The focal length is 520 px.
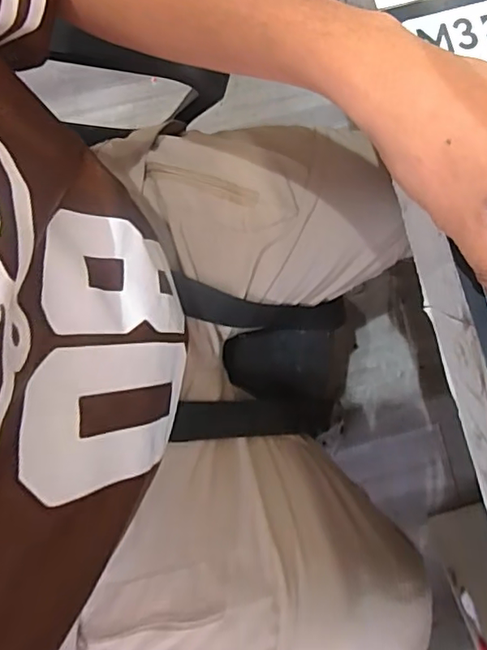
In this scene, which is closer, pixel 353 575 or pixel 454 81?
pixel 454 81

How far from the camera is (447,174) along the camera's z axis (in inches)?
8.46

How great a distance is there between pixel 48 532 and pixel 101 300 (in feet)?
0.36

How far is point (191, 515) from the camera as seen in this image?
0.51m

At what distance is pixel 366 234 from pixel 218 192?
157 millimetres

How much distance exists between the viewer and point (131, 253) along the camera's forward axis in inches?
14.19

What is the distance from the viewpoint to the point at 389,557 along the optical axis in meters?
0.59

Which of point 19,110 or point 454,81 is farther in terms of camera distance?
point 19,110

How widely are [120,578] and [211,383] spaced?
0.15m

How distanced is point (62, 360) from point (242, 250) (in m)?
0.21

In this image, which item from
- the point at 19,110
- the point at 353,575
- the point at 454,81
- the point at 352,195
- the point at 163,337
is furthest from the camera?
the point at 353,575

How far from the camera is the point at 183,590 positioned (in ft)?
1.66

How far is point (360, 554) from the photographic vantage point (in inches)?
22.50

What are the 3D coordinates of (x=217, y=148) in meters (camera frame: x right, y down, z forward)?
(-0.023, -0.174, 0.480)

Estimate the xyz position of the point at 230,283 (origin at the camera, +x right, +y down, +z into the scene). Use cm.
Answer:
(-0.7, -4.9, 49.5)

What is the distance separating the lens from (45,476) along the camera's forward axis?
30.5cm

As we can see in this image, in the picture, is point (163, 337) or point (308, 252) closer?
point (163, 337)

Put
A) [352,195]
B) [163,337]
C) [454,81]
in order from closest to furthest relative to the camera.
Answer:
1. [454,81]
2. [163,337]
3. [352,195]

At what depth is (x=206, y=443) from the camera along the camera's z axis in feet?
1.72

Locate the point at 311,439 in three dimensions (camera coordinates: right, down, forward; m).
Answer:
(0.082, 0.101, 0.622)

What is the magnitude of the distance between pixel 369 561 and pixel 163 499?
0.21 m

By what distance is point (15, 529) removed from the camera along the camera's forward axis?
292 millimetres

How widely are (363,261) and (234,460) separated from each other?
213 millimetres
